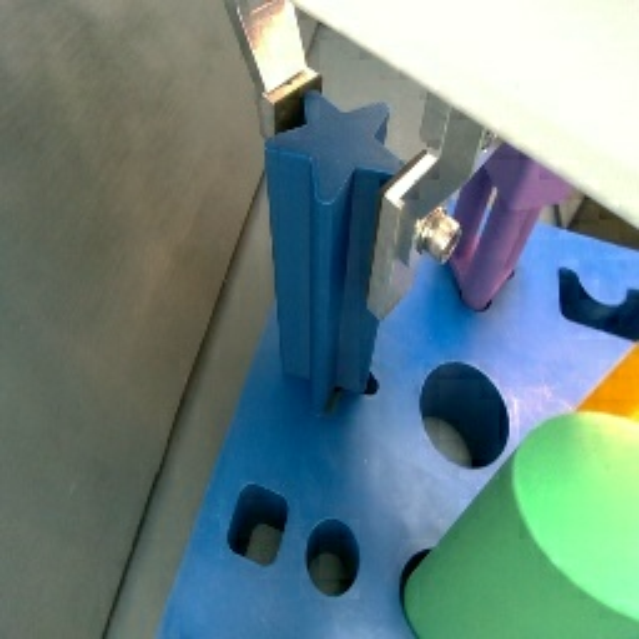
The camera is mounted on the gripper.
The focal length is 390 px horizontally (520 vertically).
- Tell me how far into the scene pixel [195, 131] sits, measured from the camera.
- Roughly 0.283 m
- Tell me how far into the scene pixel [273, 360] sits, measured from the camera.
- Roughly 0.202 m
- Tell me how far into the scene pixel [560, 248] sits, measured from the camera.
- Roughly 0.241 m
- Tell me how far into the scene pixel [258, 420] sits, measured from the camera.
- Roughly 0.187 m
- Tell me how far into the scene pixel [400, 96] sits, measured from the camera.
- Roughly 0.404 m
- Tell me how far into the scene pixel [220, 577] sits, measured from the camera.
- Roughly 0.156 m
